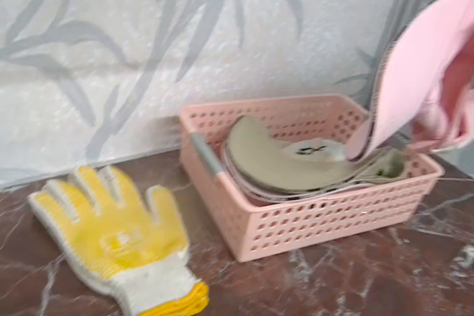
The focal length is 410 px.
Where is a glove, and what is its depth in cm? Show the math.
Position in the image: (124, 246)
Edges: (78, 277), (177, 211)
Apparent size = √((177 - 78)² + (277 - 211)²) = 119 px
Actual size ≈ 13.2 cm
Distance from the camera = focal length × actual size / apparent size = 410 × 13.2 / 119 = 45.5 cm
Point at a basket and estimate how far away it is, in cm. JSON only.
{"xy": [261, 230], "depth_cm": 43.1}
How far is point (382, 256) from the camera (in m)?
0.501
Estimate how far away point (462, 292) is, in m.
0.471
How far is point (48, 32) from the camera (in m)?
0.477
